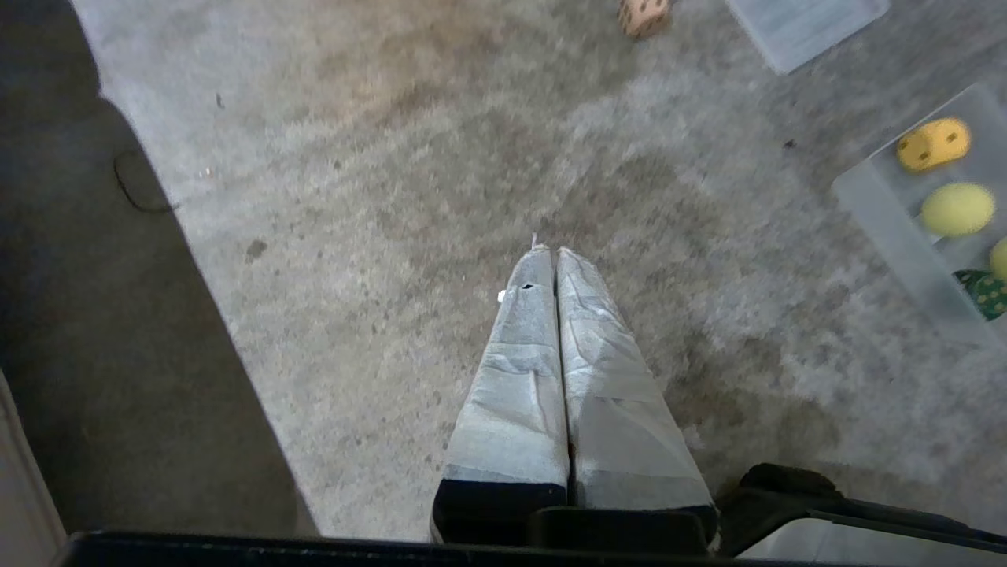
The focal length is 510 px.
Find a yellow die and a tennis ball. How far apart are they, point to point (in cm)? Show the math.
Yellow die: at (935, 144), depth ≈ 61.1 cm
Tennis ball: at (960, 205), depth ≈ 60.2 cm
Difference across the image ≈ 7.9 cm
Depth difference = 61.1 - 60.2 = 0.9 cm
Distance = sqrt(difference across the image^2 + depth difference^2) = sqrt(7.9^2 + 0.9^2) = 8.0 cm
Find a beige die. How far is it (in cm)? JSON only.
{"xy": [645, 24], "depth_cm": 63.2}
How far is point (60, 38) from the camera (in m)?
0.628
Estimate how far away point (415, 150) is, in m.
0.634
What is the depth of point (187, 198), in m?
0.614
